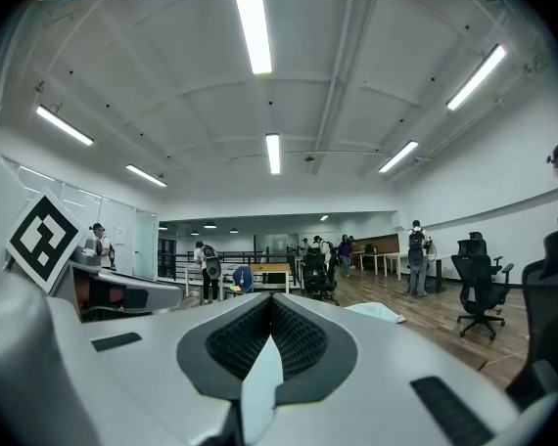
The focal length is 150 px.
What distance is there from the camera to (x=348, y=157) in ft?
11.588

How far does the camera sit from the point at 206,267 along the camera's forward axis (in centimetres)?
270.7

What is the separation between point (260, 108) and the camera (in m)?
2.259

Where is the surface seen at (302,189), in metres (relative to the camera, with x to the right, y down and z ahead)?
(0.677, -0.993, 4.282)

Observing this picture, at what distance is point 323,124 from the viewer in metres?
2.430

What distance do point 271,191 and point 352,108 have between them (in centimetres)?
290.5

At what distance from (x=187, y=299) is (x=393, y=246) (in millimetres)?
6415

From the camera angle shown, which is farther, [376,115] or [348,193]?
[348,193]

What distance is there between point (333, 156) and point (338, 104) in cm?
157.0

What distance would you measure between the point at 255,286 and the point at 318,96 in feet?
15.016

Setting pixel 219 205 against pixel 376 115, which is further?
pixel 219 205

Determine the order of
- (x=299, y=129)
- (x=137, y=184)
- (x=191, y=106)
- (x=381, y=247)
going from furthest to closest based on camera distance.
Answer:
(x=381, y=247) → (x=137, y=184) → (x=299, y=129) → (x=191, y=106)

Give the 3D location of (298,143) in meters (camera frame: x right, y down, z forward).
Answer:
(0.448, -1.842, 3.186)

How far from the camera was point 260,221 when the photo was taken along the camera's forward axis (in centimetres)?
568.0

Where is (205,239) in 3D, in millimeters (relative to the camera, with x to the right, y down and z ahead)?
(-2970, 651, 5572)

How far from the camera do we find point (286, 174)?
4344 millimetres

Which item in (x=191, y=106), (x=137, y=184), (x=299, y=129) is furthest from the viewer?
(x=137, y=184)

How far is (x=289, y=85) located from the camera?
1.819 metres

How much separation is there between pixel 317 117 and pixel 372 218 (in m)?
4.593

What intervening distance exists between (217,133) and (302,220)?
4.092 metres

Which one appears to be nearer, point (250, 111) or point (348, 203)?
point (250, 111)

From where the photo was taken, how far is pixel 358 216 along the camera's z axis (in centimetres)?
558.4

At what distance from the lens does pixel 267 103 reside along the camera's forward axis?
2161 millimetres
